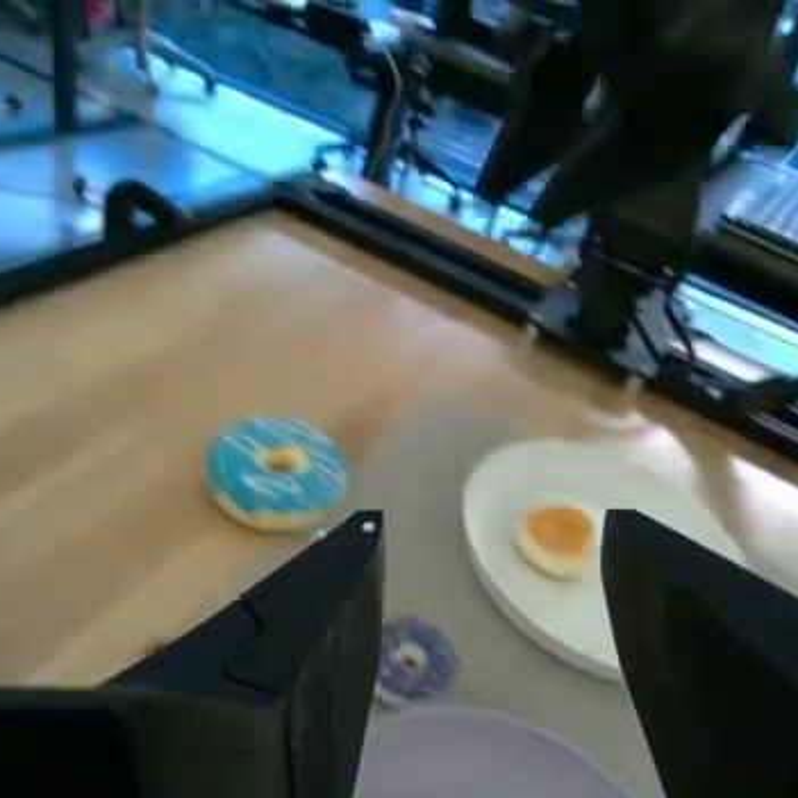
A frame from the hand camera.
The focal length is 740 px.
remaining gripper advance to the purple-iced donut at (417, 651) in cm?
21.5
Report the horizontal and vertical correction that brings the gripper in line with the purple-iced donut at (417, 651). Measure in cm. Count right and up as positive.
(-0.6, -18.5)
